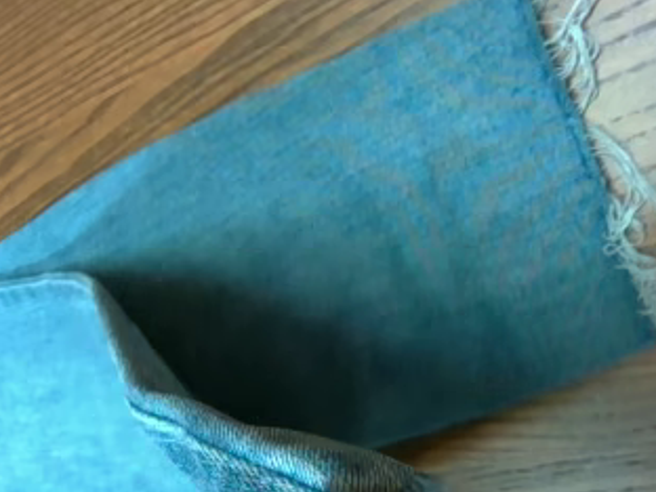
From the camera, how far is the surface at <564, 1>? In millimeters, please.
219 millimetres

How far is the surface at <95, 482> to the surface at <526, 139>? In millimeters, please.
281 millimetres

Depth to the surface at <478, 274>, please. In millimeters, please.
247 millimetres

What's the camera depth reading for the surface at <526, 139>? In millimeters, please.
231 millimetres

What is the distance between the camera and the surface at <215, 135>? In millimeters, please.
290 millimetres

